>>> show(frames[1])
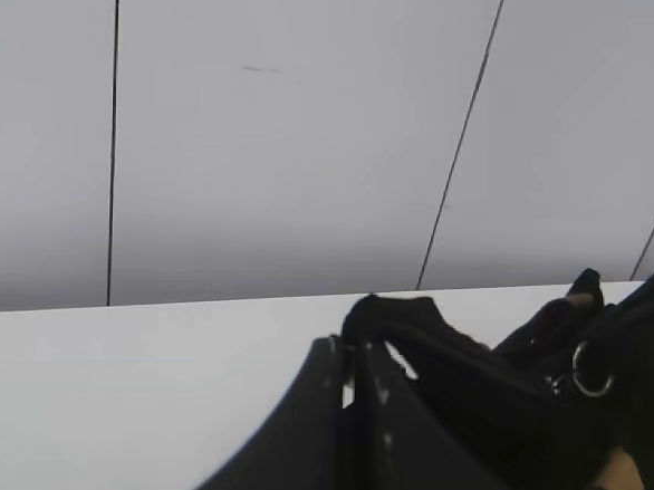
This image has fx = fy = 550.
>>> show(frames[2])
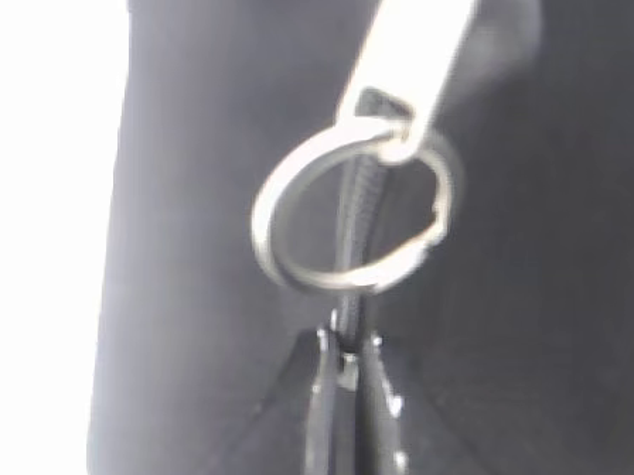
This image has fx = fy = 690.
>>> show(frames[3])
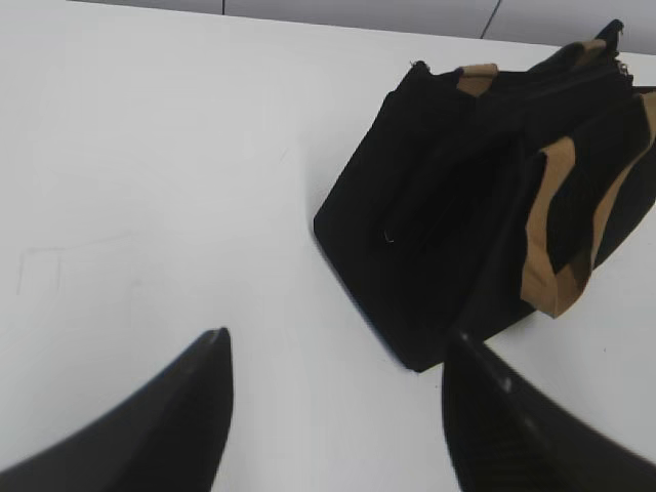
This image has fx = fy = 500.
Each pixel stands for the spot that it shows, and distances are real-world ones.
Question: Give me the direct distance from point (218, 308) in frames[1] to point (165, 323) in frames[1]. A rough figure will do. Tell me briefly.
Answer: ~6 cm

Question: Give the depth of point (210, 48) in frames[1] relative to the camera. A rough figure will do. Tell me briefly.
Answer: I'd say 53 cm.

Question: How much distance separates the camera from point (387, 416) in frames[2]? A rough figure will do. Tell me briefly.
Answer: Approximately 9 cm.

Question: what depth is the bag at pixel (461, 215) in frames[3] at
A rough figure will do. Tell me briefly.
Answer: Somewhere near 31 cm.

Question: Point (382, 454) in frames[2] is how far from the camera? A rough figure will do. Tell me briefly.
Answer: It's about 8 cm away.

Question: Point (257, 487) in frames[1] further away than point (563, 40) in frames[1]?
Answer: nope

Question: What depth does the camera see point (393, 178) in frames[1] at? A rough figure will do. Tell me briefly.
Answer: The depth is 66 cm.

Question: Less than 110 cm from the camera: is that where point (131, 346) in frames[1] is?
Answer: yep

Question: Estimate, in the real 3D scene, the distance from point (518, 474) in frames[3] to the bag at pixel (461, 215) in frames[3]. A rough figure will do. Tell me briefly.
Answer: Somewhere around 25 cm.

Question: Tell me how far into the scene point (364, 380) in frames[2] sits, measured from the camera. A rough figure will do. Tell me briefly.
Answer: I'd estimate 10 cm.

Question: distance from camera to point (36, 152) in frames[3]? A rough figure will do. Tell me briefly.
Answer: Point (36, 152) in frames[3] sits about 47 cm away.

